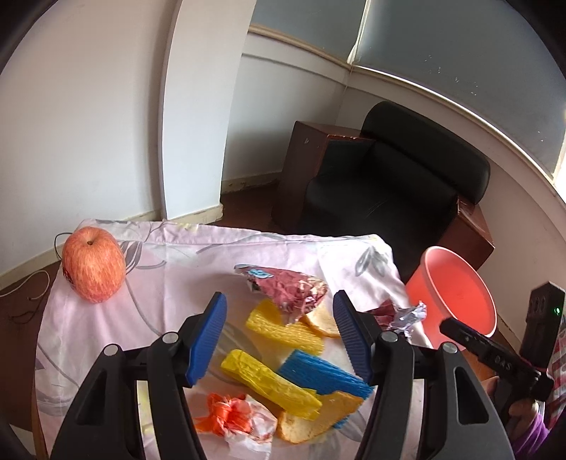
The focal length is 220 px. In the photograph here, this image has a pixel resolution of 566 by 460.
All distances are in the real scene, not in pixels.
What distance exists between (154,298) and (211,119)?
73.8 centimetres

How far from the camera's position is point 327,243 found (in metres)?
0.328

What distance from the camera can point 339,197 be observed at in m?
0.811

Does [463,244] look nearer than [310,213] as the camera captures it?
Yes

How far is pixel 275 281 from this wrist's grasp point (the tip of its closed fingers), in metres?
0.082

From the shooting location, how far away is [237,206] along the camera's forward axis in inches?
47.03

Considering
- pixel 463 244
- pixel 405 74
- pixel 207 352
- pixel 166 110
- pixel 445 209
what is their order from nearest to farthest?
pixel 207 352 < pixel 463 244 < pixel 166 110 < pixel 445 209 < pixel 405 74

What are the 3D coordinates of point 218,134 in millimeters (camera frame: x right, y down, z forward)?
(-251, -423, 775)

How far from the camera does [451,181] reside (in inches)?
33.09

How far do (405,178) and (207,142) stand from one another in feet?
3.125

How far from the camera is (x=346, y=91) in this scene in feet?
4.290

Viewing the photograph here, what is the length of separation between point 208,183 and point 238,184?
0.411 metres

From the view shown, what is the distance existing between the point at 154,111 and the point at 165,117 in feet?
0.358

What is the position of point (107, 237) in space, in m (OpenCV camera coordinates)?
(-0.188, -0.003, 0.181)

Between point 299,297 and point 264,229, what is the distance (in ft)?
2.967

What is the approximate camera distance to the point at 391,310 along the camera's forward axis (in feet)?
0.750

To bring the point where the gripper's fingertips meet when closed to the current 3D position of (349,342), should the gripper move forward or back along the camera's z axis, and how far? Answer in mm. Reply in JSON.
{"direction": "back", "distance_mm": 42}

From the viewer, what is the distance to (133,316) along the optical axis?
186mm

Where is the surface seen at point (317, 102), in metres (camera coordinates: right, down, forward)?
(0.245, -0.942, 1.259)

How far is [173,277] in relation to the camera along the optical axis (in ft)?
0.777

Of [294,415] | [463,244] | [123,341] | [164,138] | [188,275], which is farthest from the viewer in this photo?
[164,138]

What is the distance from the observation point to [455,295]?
382 mm

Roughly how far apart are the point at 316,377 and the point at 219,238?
21.0 centimetres

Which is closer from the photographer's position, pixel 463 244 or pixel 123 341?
pixel 123 341

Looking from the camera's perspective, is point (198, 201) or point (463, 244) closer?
point (463, 244)

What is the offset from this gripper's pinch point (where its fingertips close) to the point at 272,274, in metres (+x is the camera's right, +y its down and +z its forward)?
(-0.009, 0.000, 0.091)

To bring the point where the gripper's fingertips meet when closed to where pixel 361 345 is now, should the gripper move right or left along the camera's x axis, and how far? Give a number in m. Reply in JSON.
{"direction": "right", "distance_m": 0.032}
